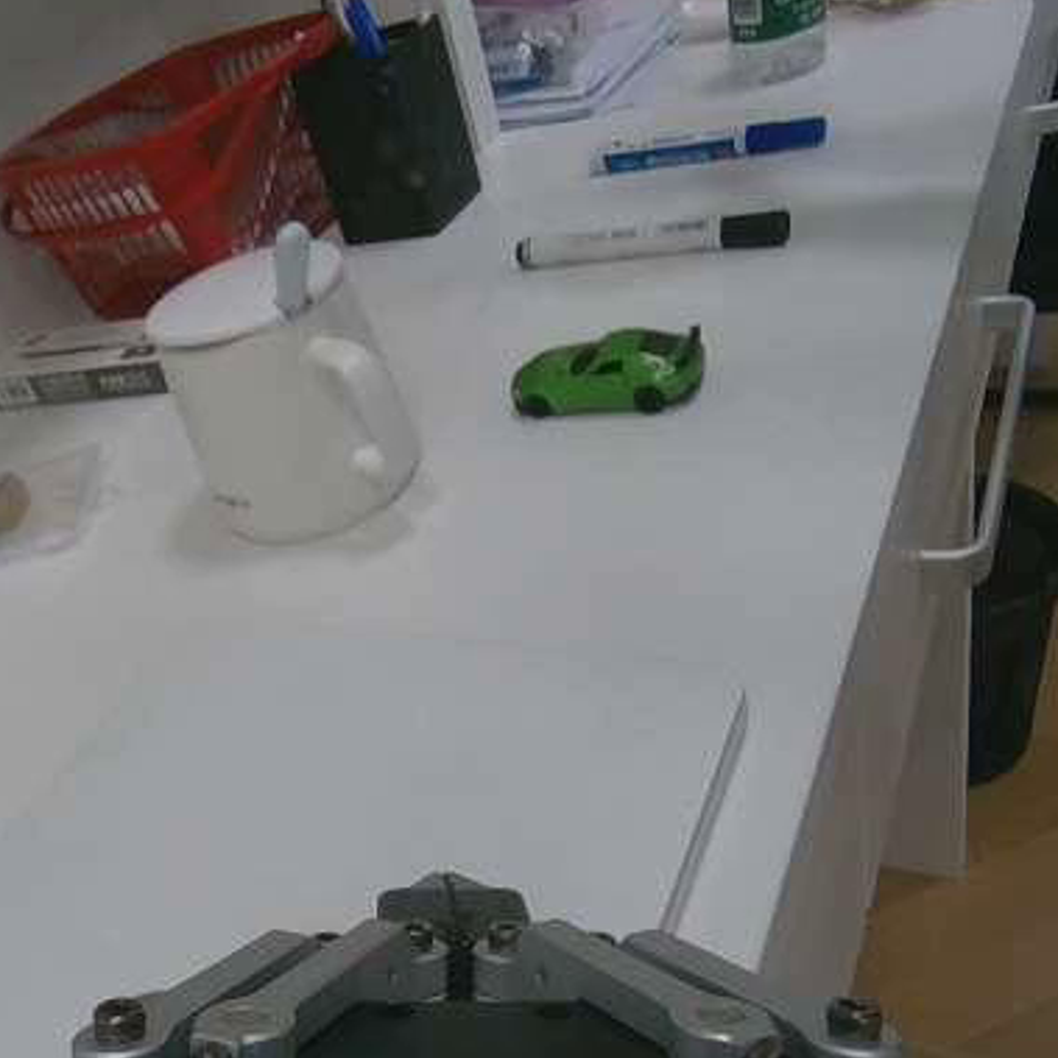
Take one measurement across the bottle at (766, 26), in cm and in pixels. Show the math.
Actual span ≈ 5.7 cm
Opposite edges: (729, 26), (822, 26)
Span in the image = 822 − 729 = 93 px
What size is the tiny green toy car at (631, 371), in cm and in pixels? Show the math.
Actual span ≈ 8.0 cm
Opposite edges: (514, 377), (701, 368)
Span in the image = √((701 − 514)² + (377 − 368)²) = 187 px
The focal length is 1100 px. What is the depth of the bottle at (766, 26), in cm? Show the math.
Distance = focal length × actual span / span in the image = 1100 × 5.7 / 93 = 67.4 cm
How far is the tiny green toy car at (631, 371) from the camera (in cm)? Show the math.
Distance = focal length × actual span / span in the image = 1100 × 8.0 / 187 = 47.1 cm
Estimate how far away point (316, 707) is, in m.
0.363
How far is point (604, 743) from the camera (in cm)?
31.2
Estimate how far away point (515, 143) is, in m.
0.790
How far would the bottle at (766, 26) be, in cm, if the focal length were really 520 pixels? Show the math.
Distance = focal length × actual span / span in the image = 520 × 5.7 / 93 = 31.9 cm
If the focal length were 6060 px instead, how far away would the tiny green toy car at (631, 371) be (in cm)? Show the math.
Distance = focal length × actual span / span in the image = 6060 × 8.0 / 187 = 259.3 cm
